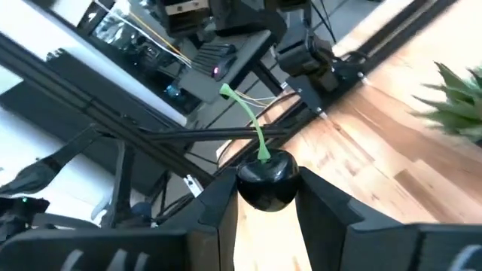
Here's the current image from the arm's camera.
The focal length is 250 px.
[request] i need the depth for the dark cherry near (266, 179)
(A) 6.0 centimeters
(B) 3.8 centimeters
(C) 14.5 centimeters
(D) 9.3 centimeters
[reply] (D) 9.3 centimeters
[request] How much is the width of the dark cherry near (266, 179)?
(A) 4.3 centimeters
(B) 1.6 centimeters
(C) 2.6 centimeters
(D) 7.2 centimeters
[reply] (C) 2.6 centimeters
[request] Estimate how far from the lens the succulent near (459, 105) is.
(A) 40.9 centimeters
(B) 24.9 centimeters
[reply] (B) 24.9 centimeters
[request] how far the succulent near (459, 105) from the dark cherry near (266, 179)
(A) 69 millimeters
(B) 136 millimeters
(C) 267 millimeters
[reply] (C) 267 millimeters
